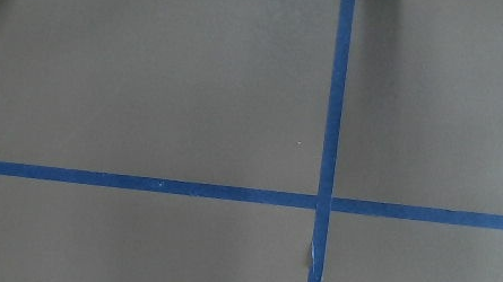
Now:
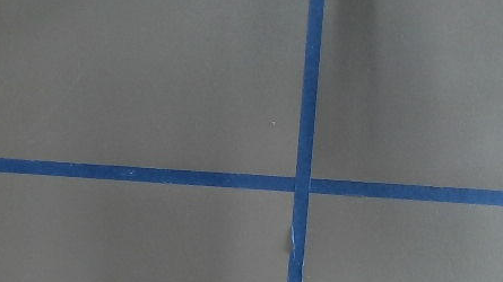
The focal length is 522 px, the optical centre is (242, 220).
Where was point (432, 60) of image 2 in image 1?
[451, 90]
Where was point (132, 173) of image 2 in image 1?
[162, 185]
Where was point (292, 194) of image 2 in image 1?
[313, 211]
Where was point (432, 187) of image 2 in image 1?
[448, 211]
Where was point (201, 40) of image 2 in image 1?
[233, 62]
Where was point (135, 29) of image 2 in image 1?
[170, 49]
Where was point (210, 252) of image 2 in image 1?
[233, 263]
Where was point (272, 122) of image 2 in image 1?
[298, 142]
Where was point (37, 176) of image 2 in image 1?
[71, 184]
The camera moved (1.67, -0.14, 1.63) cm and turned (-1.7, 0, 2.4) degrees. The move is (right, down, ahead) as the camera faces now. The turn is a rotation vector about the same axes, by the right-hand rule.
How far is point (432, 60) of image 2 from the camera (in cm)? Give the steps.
Same point in image 1: (451, 90)
Lens distortion: small
With the camera's turn undone = (451, 90) rotated by (1.7, 0, -2.4) degrees = (447, 65)
Shift in x = 447 - 432 = 15 px
Pixels from centre = 447 - 242 = 205 px
Depth = (focal length * move right - pixels from centre * move ahead) / shift = (522 * 1.67 - 205 * 1.63) / 15 = (871.74 - 334.15) / 15 = 537.59 / 15 = 35.8 cm
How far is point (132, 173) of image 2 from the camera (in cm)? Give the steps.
Same point in image 1: (162, 185)
Lens distortion: small
With the camera's turn undone = (162, 185) rotated by (1.7, 0, -2.4) degrees = (160, 173)
Shift in x = 160 - 132 = 28 px
Pixels from centre = 160 - 242 = -82 px
Depth = (focal length * move right - pixels from centre * move ahead) / shift = (522 * 1.67 - (-82) * 1.63) / 28 = (871.74 - (-133.66)) / 28 = 1005.4 / 28 = 35.9 cm
